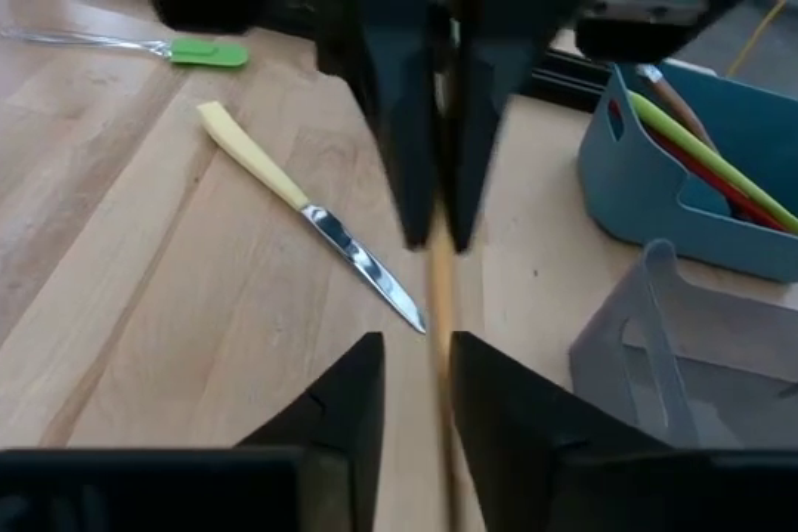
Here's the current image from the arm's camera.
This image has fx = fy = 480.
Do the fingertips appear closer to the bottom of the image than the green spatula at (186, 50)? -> yes
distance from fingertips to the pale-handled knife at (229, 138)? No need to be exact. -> 26 cm
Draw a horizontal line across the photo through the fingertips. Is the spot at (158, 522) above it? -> no
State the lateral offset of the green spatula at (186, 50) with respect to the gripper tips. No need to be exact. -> left: 16 cm
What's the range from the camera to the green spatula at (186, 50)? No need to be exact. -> 38 cm
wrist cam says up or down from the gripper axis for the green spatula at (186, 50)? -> up
